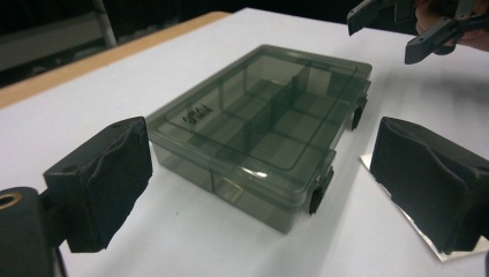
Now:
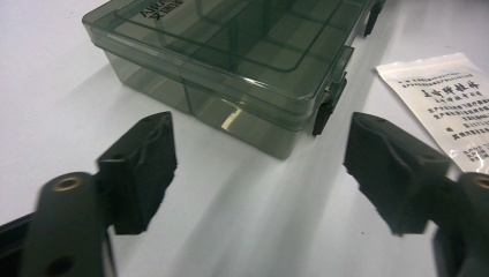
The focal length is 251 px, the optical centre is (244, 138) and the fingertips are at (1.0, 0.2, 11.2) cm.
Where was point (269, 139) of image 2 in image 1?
[273, 217]
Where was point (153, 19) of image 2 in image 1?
[192, 123]
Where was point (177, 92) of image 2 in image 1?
[201, 175]
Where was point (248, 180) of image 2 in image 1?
[257, 250]
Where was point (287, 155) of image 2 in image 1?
[288, 231]
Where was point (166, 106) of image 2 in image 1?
[193, 184]
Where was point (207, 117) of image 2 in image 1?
[225, 196]
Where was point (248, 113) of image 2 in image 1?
[256, 197]
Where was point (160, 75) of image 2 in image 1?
[187, 161]
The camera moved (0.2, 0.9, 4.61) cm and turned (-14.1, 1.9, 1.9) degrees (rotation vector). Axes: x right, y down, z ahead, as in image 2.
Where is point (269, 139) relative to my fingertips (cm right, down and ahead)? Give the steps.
Same point in image 1: (273, 217)
Lens distortion: small
With the camera's turn undone = (273, 217) rotated by (14.1, -1.9, -1.9) degrees = (265, 152)
Shift in y = 152 - 139 = 13 px
Pixels from centre = 152 - 138 = 14 px
Depth = (focal length * move down - pixels from centre * move ahead) / shift = (251 * 0.9 - 14 * 4.61) / 13 = (225.9 - 64.54) / 13 = 161.36 / 13 = 12.4 cm
Right of the camera = (x - centre x) * depth / focal length = (269 - 244) * 12.4 / 251 = 1.2 cm
Down from the camera = (y - centre y) * depth / focal length = (139 - 138) * 12.4 / 251 = 0.0 cm
Offset = (right, down, depth) - fingertips = (1.2, 0.0, 12.4) - (1.0, 0.2, 11.2) = (0.2, -0.2, 1.2) cm
Is that point where the fingertips would close? maybe
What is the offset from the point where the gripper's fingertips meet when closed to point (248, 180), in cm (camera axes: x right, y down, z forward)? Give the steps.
Same point in image 1: (257, 250)
Lens distortion: small
With the camera's turn undone = (257, 250) rotated by (14.1, -1.9, -1.9) degrees = (250, 182)
Shift in x = 250 - 248 = 2 px, too small to triangulate
Depth: about 13.2 cm
Right of the camera = (x - centre x) * depth / focal length = (248 - 244) * 13.2 / 251 = 0.2 cm
Down from the camera = (y - centre y) * depth / focal length = (180 - 138) * 13.2 / 251 = 2.2 cm
Offset = (right, down, depth) - fingertips = (0.2, 2.2, 13.2) - (1.0, 0.2, 11.2) = (-0.8, 2.0, 2.0) cm
Is that point where the fingertips would close? no
